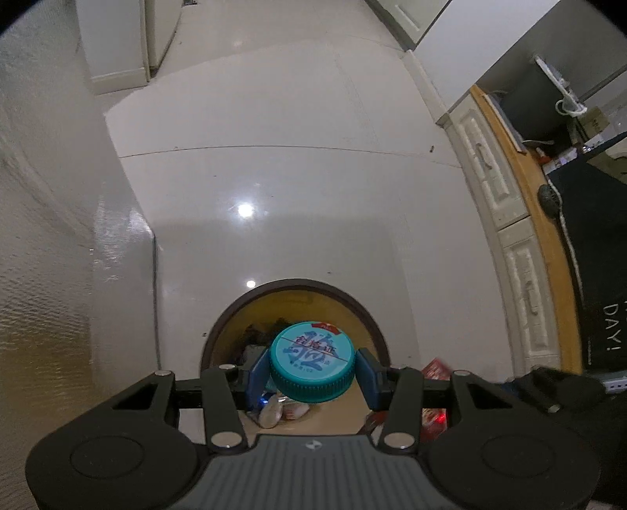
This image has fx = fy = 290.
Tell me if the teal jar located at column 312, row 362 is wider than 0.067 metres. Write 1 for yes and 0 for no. 0
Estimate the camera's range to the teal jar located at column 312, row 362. about 132 millimetres
